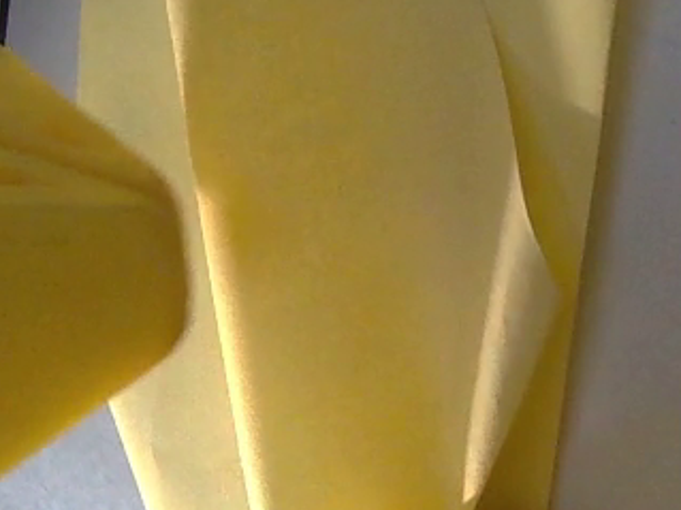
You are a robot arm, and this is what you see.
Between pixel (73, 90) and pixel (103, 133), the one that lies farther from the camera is pixel (73, 90).
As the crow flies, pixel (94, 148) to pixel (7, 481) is 12.7 cm.
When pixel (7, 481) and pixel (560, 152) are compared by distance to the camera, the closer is pixel (560, 152).
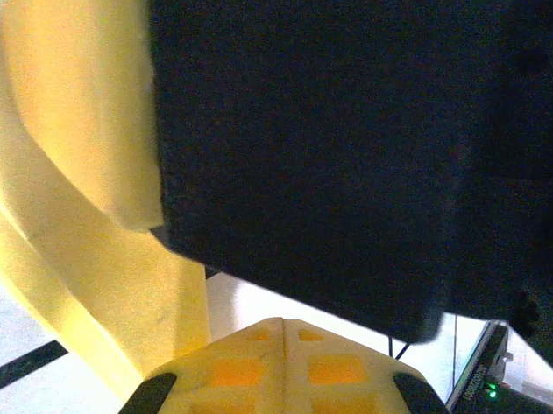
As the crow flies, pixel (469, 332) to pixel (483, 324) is 4.8 cm.
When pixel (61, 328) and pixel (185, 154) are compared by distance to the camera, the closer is pixel (185, 154).
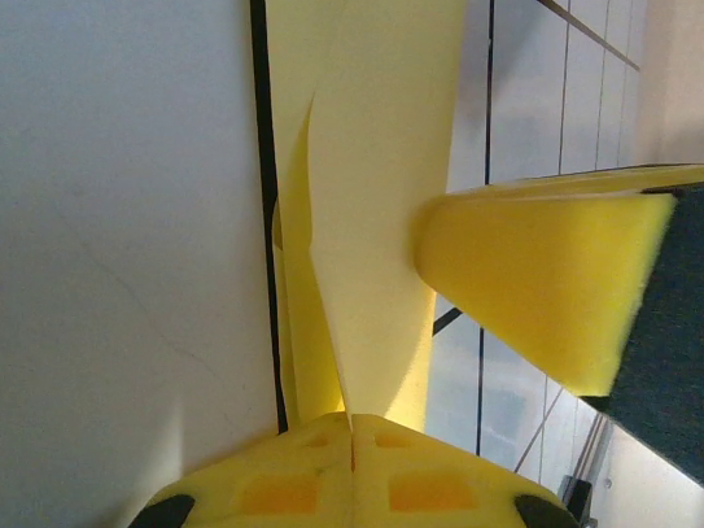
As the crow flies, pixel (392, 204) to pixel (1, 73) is 7.0 cm.
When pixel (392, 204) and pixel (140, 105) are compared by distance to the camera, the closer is pixel (140, 105).
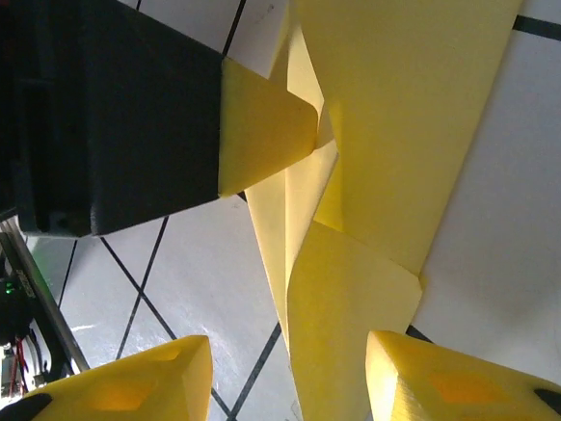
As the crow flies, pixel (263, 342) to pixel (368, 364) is 9.5 cm.
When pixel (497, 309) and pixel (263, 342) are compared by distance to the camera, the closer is pixel (497, 309).
